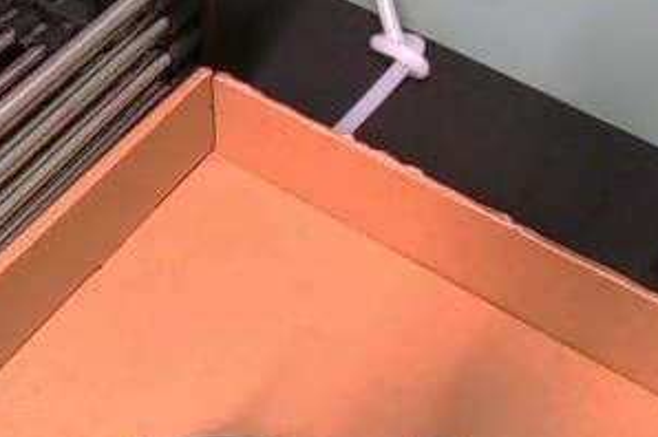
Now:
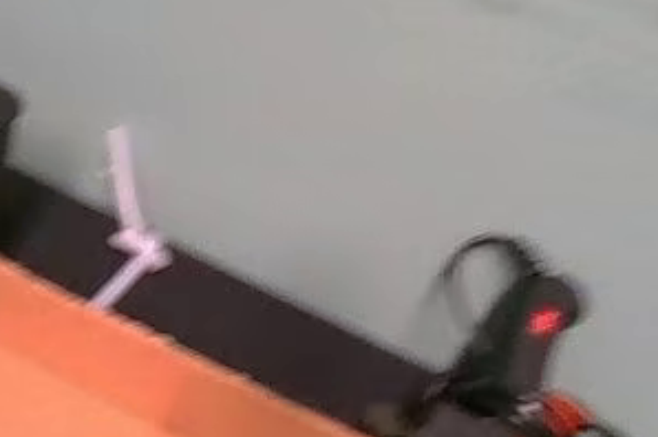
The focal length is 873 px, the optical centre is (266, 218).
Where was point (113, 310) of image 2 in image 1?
[361, 135]
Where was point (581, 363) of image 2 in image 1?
out of view
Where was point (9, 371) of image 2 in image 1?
[255, 198]
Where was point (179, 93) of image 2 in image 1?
out of view
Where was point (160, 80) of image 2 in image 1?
out of view
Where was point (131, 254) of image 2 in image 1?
[389, 62]
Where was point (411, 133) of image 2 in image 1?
out of view
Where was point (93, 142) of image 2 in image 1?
out of view
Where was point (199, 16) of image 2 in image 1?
out of view
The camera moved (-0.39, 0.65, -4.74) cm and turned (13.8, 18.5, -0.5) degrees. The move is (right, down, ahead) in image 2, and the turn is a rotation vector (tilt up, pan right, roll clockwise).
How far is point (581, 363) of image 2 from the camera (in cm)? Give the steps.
Match in image 1: out of view, so can't triangulate
Estimated depth ≈ 38.1 cm
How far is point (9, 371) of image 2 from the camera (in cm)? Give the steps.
Match in image 1: (255, 198)
Lens distortion: small
Without the rotation = (255, 198) rotated by (-13.8, -18.5, 0.5) degrees = (-45, 417)
Parallax in x = -45 - 9 = -54 px
Pixels from centre = -45 - 266 = -311 px
Depth = (focal length * move right - pixels from centre * move ahead) / parallax = (873 * (-0.39) - (-311) * (-4.74)) / (-54) = (-340.47 - 1474.14) / (-54) = -1814.61 / (-54) = 33.6 cm
